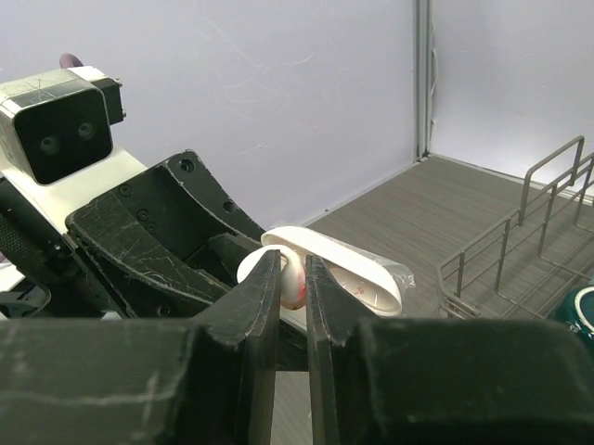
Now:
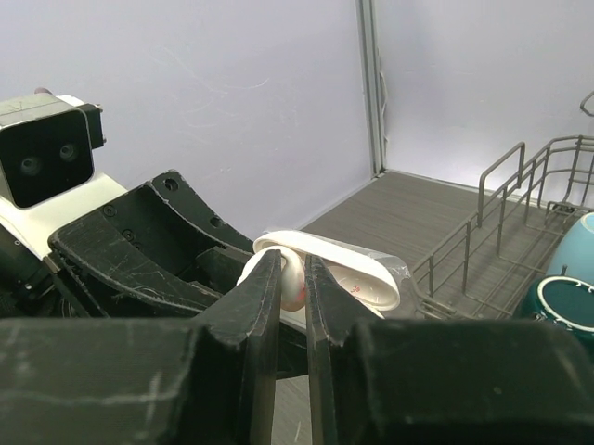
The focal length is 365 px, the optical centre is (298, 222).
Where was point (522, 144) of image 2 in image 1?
[580, 138]
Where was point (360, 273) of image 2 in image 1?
[364, 280]
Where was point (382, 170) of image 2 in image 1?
[426, 153]
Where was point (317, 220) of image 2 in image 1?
[352, 202]
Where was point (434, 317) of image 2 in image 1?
[458, 316]
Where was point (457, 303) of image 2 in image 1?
[487, 302]
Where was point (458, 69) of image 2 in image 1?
[518, 50]
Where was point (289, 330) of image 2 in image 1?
[288, 329]
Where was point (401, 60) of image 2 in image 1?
[456, 38]
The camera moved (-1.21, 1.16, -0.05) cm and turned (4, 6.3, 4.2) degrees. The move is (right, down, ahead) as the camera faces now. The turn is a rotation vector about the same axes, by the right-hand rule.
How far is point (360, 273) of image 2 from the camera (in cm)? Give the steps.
In image 1: (364, 280)
Lens distortion: small
Corrected for the turn = (364, 280) rotated by (-4, -6.3, -4.2) degrees = (329, 302)
Shift in x = 329 - 360 = -31 px
Pixels from centre = 329 - 298 = 31 px
Depth = (focal length * move right - pixels from centre * move ahead) / shift = (365 * (-1.21) - 31 * (-0.05)) / (-31) = (-441.65 - (-1.55)) / (-31) = -440.1 / (-31) = 14.2 cm
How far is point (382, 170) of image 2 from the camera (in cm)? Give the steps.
In image 1: (426, 153)
Lens distortion: small
Corrected for the turn = (426, 153) rotated by (-4, -6.3, -4.2) degrees = (377, 173)
Shift in x = 377 - 382 = -5 px, too small to triangulate
Depth by eye: about 98.5 cm
